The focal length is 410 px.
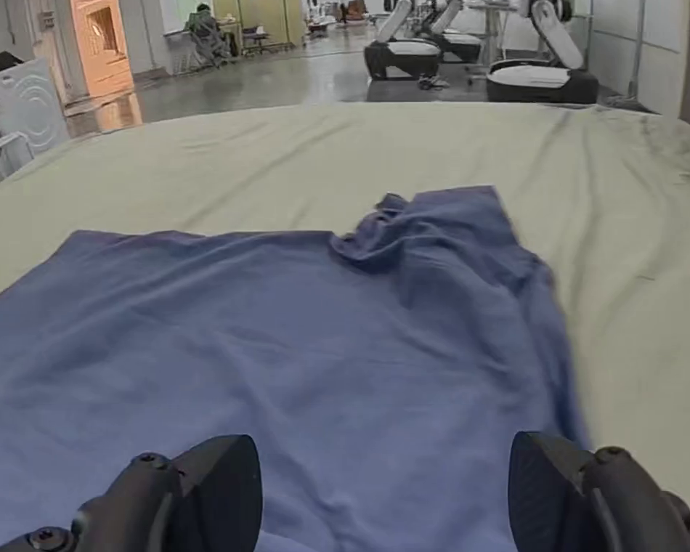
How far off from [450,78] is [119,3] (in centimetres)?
618.9

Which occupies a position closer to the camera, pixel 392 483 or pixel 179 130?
pixel 392 483

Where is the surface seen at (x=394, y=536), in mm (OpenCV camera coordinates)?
(24, 138, 191)

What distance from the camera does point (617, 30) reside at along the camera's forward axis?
2.642 meters

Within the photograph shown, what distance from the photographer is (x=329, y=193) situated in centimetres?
55.5

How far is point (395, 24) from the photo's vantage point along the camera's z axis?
3417mm

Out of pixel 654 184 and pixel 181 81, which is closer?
pixel 654 184

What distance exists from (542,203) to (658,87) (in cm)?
299.9

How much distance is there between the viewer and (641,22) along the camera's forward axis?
7.384 ft

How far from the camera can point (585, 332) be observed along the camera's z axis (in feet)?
0.986

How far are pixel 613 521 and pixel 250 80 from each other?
567.1 centimetres

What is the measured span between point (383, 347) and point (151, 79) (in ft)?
26.238

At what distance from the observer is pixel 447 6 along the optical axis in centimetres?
418.6

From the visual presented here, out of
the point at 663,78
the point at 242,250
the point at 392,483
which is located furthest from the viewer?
the point at 663,78

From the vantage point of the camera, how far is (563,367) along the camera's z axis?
0.254m

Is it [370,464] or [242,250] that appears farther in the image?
[242,250]

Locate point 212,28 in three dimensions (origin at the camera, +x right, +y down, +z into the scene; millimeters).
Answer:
(-2253, -4016, 5816)

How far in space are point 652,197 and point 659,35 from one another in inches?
114.99

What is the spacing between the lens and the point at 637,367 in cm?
26.2

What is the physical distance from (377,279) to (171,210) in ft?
1.157

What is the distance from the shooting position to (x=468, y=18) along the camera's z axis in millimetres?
4567

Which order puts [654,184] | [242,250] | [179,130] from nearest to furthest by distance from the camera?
[242,250]
[654,184]
[179,130]

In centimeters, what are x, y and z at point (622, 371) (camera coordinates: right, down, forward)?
(20.9, 7.5, 26.2)
